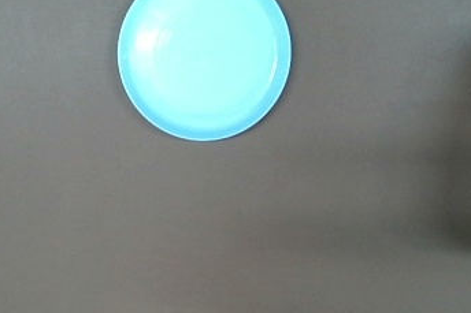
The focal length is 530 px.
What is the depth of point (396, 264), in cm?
61.1
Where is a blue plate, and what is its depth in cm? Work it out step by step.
Position in the image: (203, 48)
Edges: (118, 52), (290, 52)
Size in the image = 290 − 118 = 172 px
Actual size ≈ 18.5 cm
Distance = focal length × actual size / size in the image = 530 × 18.5 / 172 = 57.0 cm
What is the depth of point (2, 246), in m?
0.639
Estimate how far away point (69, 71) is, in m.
0.596
